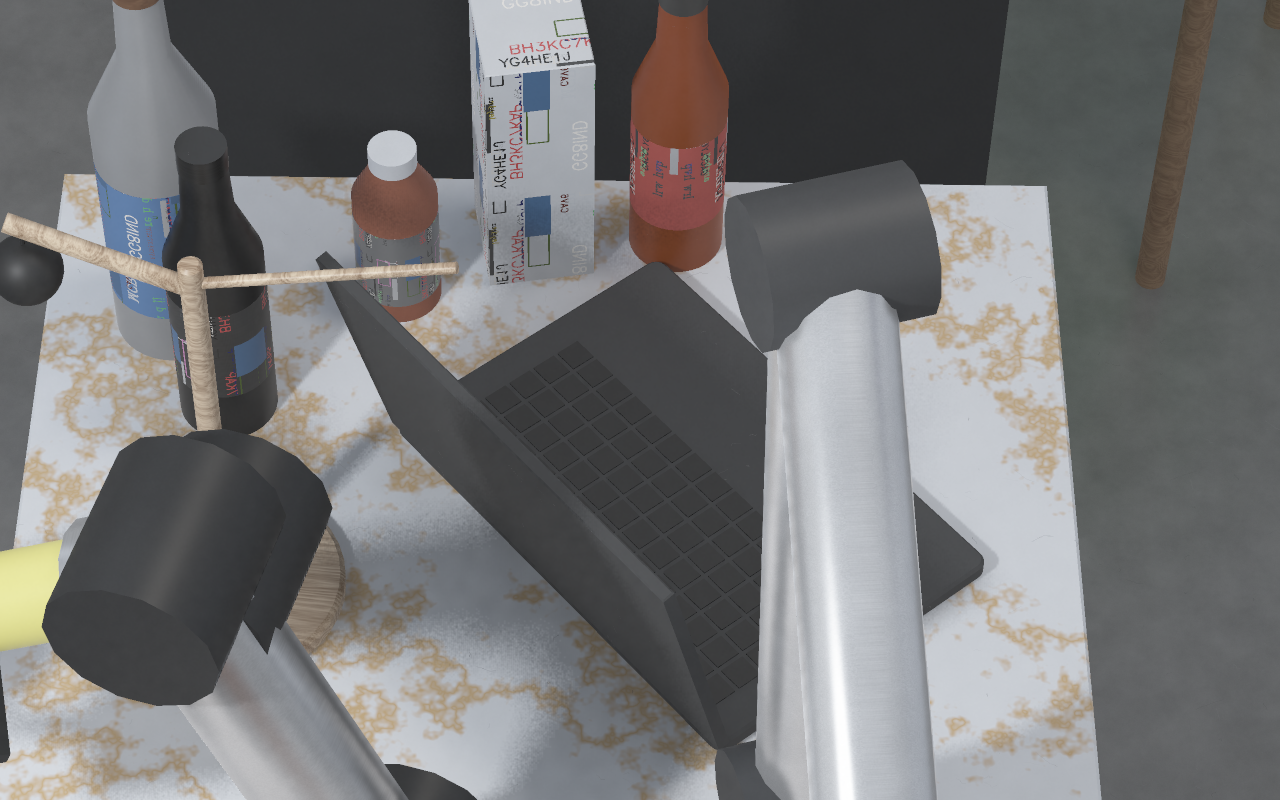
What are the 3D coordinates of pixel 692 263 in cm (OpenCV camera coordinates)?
(3.3, -8.7, 236.5)

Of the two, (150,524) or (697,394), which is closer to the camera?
(150,524)

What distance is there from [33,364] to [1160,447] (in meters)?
1.035

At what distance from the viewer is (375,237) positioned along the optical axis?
7.478 feet

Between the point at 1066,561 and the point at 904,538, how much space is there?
1.995ft

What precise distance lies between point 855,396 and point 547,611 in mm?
591

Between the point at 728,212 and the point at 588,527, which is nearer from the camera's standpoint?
the point at 728,212

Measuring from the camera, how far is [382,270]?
1959 mm

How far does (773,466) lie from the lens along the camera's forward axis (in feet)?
5.801

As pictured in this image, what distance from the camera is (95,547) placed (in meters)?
1.749

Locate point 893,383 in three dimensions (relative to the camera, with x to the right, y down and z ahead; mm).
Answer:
(113, -7, 1653)

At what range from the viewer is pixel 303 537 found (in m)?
1.832

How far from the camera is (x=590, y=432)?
89.29 inches

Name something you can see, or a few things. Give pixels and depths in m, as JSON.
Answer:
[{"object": "box", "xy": [533, 137], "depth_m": 2.258}, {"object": "ball", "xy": [28, 272], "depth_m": 1.977}]

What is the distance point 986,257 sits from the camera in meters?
2.380

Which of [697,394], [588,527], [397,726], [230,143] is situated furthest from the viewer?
[230,143]

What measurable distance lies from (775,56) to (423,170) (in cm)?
58.8

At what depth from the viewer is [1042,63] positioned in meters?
3.680
